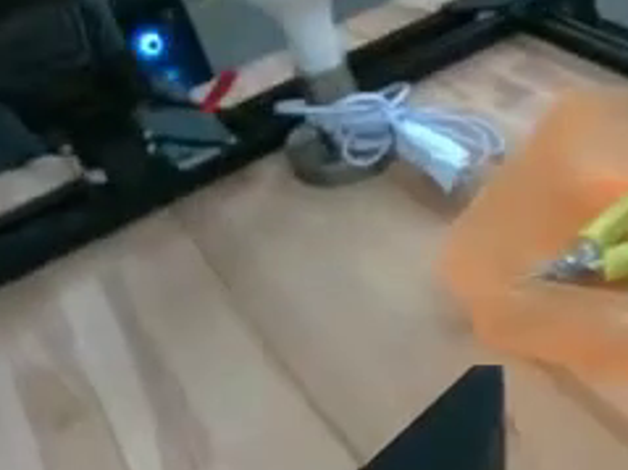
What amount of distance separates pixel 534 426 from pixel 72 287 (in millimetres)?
373

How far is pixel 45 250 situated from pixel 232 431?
0.27 meters

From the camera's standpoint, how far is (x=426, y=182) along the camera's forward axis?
2.065ft

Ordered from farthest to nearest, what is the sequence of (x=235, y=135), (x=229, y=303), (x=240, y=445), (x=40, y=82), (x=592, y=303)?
(x=235, y=135), (x=40, y=82), (x=229, y=303), (x=240, y=445), (x=592, y=303)

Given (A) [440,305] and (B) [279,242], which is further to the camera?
(B) [279,242]

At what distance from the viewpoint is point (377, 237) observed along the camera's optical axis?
594 mm

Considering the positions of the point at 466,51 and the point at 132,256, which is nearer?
the point at 132,256

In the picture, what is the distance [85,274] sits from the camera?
0.67 m

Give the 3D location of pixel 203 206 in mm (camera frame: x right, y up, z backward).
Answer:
(-81, 22, -698)

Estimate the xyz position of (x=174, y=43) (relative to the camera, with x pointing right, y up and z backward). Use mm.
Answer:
(-328, 473, -2263)

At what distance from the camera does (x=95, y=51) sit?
0.64 m

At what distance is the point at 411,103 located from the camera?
0.73 metres

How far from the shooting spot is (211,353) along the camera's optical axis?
554 mm

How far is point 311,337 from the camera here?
0.53m

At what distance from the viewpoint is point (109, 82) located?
2.159 feet

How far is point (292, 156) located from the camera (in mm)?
689

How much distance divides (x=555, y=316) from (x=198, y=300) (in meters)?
0.27

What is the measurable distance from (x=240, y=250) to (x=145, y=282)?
6.8cm

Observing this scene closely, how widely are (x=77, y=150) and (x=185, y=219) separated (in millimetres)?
92

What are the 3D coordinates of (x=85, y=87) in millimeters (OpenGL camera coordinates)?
(-154, 102, -653)

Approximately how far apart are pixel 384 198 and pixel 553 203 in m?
0.14

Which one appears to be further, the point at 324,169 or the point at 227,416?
the point at 324,169

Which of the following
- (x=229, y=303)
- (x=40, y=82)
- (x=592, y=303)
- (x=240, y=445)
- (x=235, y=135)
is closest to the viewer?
(x=592, y=303)
